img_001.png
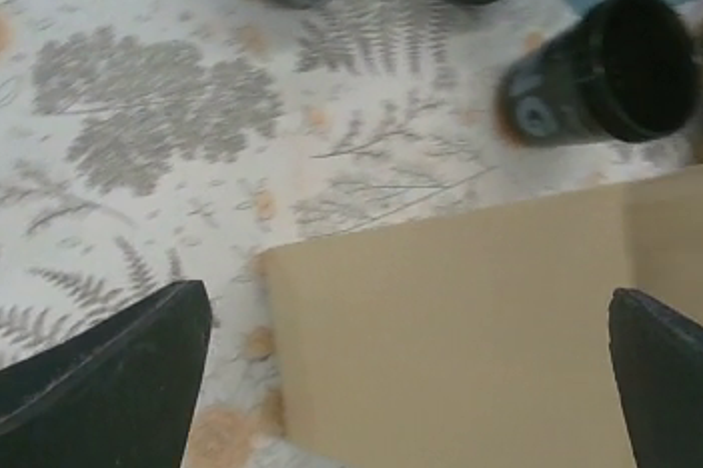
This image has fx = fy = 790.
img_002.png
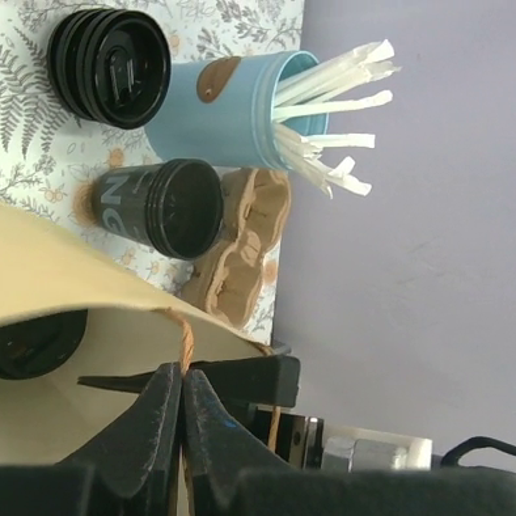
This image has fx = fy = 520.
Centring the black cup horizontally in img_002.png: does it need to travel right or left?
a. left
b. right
b. right
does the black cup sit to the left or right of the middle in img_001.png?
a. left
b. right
b. right
